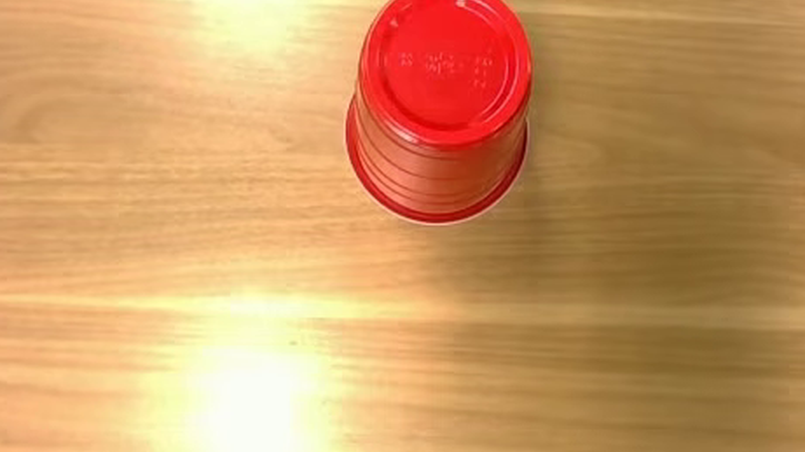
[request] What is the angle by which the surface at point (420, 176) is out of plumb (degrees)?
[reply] 7 deg
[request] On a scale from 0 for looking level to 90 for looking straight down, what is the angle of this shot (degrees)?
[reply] 85 deg
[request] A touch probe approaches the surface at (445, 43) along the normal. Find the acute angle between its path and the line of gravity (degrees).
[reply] 3 deg
